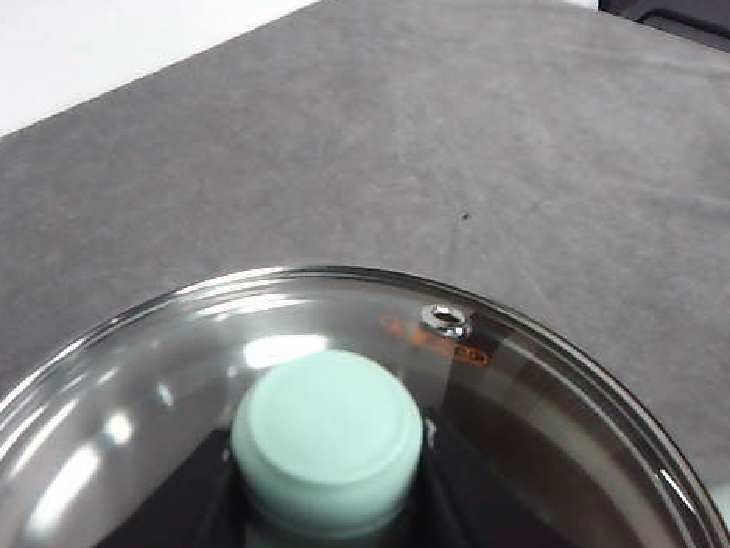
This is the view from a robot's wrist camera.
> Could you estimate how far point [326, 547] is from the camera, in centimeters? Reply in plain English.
From the lens, point [326, 547] is about 10.1 centimeters away.
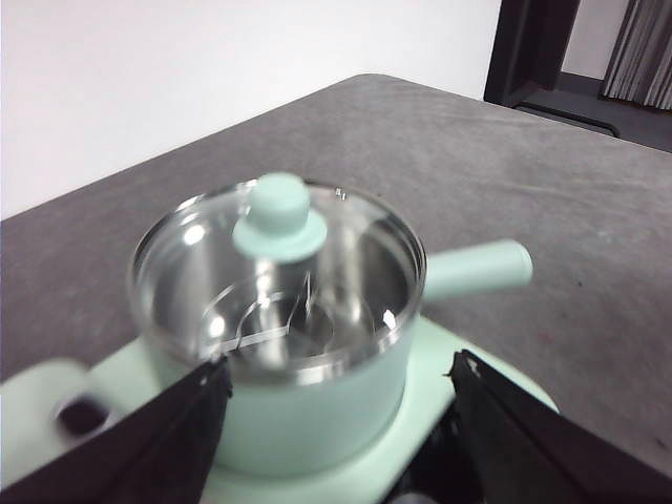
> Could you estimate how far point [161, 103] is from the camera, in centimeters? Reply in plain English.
From the lens, point [161, 103] is about 63.0 centimeters away.
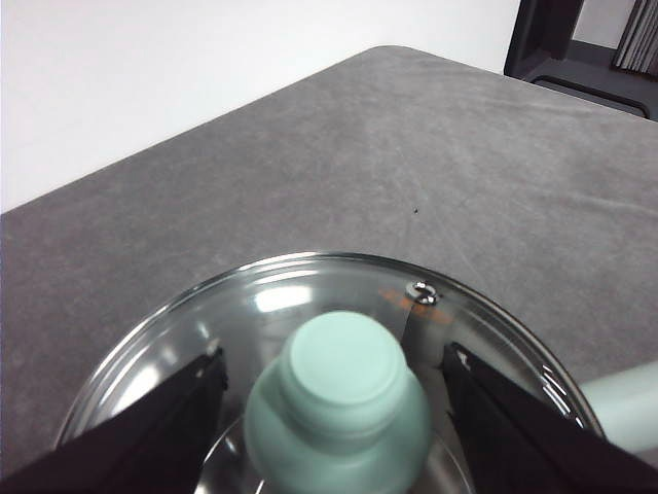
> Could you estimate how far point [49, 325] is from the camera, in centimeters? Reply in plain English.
From the lens, point [49, 325] is about 34.2 centimeters away.
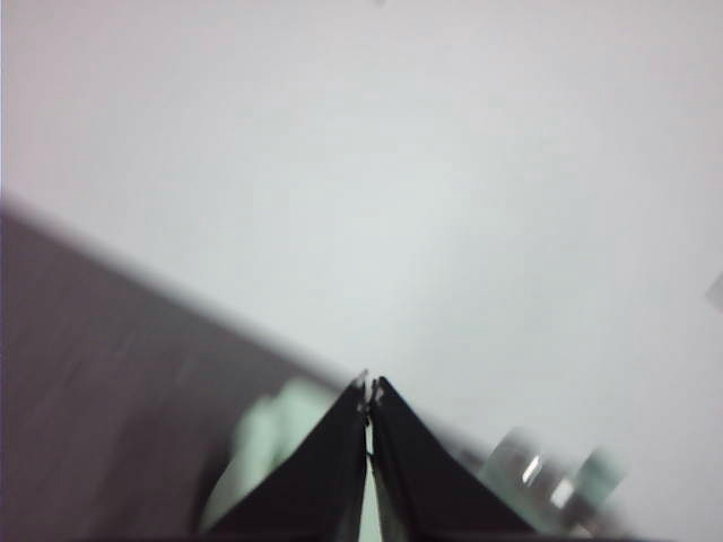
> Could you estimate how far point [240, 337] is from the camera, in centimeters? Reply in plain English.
From the lens, point [240, 337] is about 68.4 centimeters away.
